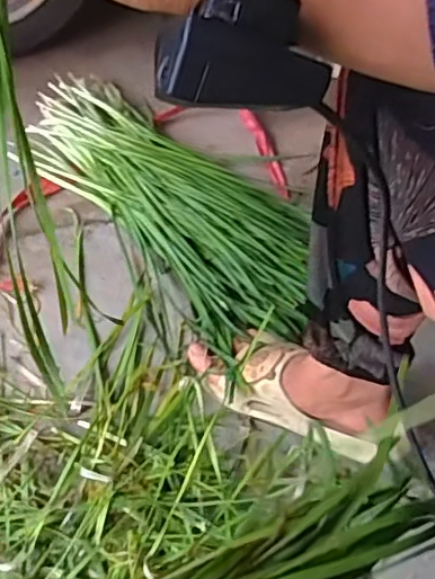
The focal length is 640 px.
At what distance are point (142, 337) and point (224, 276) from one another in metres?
0.125

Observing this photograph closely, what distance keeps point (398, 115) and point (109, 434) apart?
1.596 ft

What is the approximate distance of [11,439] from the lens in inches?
27.07

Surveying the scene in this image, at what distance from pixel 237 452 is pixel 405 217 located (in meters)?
0.399

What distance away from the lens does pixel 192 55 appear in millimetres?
261

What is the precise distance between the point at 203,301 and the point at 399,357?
27.3cm

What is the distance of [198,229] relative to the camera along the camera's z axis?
80.3cm

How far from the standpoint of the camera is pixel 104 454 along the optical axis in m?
0.692

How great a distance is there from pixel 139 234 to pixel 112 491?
1.086ft

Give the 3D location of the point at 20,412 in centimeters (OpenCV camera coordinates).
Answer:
(-22.9, 14.4, 71.7)

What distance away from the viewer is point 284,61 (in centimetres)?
27.6

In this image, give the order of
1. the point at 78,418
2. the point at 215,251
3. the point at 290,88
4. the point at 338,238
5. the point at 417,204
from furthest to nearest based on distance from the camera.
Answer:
the point at 215,251
the point at 78,418
the point at 338,238
the point at 417,204
the point at 290,88

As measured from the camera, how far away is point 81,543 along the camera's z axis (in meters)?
0.646

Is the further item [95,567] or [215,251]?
[215,251]

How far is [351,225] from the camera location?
0.449m

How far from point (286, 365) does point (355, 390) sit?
0.253 feet

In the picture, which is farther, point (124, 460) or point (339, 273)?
point (124, 460)

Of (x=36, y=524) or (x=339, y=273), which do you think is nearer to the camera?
(x=339, y=273)

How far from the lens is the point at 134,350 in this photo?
76.9cm

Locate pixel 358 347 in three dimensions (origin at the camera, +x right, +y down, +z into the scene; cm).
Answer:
(12.0, 5.1, 55.6)

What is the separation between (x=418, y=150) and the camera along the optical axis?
371 millimetres

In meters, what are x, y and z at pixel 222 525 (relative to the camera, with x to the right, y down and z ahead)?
(0.006, 0.255, 0.670)

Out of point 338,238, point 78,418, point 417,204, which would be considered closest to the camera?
point 417,204
